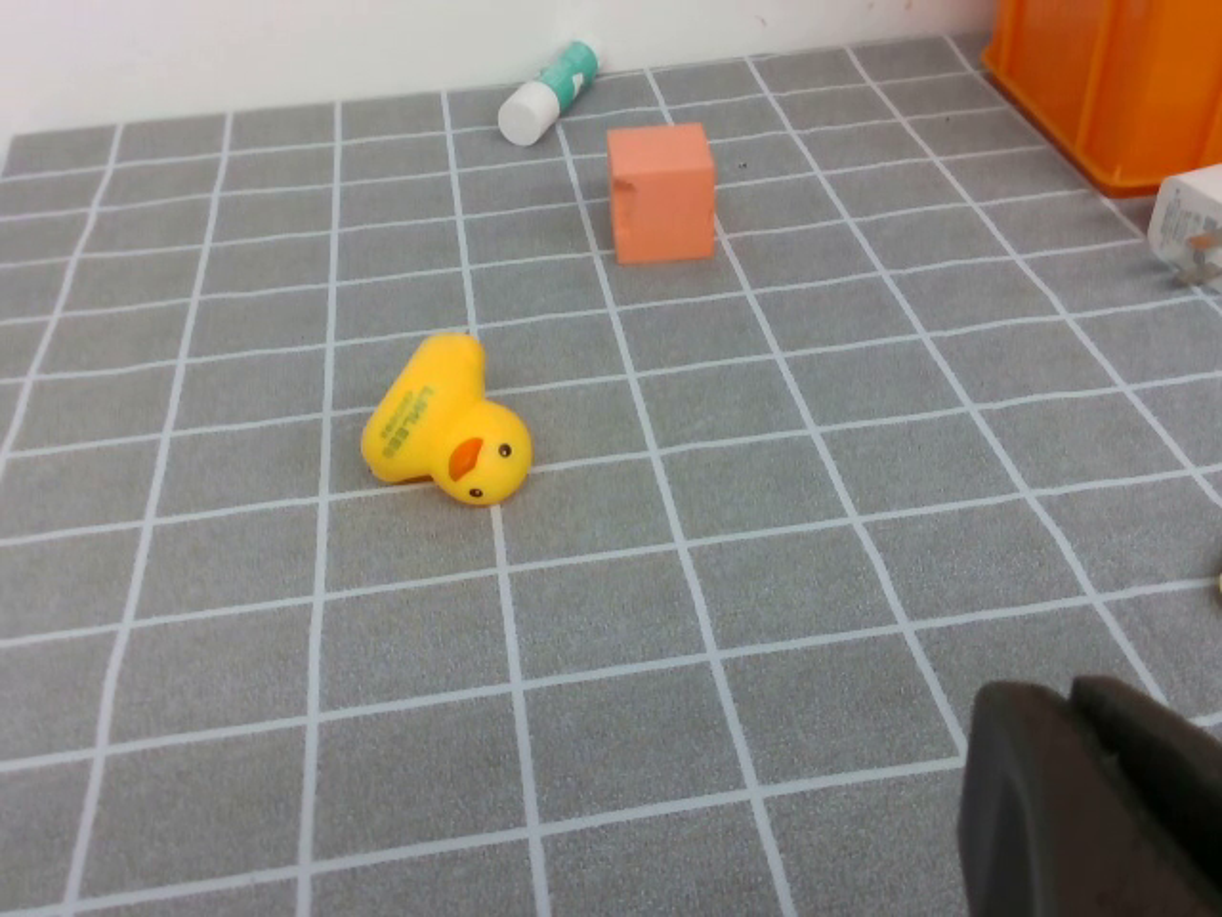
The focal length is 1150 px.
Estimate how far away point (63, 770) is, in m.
0.274
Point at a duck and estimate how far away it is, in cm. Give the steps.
Position in the image: (434, 428)
Edge pixels: (391, 385), (526, 476)
Size in pixels = √((526 - 391)² + (476 - 385)²) = 163 px
Actual size ≈ 4.5 cm
Distance = focal length · actual size / size in pixels = 1150 · 4.5 / 163 = 31.7 cm
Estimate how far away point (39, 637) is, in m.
0.306
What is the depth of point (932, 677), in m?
0.280
